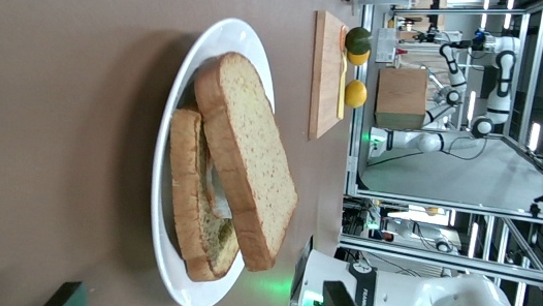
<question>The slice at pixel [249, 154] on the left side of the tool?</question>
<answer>Nope.</answer>
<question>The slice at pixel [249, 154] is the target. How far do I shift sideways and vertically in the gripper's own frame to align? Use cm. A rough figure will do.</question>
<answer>Shift 2 cm right and 4 cm up.</answer>
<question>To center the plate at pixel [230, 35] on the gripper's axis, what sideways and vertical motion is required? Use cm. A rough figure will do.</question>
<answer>It's 1 cm right and 13 cm up.</answer>
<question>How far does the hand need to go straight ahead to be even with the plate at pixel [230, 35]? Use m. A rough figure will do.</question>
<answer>Still 0.15 m.</answer>
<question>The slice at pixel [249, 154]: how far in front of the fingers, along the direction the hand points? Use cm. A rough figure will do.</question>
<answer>Looks like 10 cm.</answer>
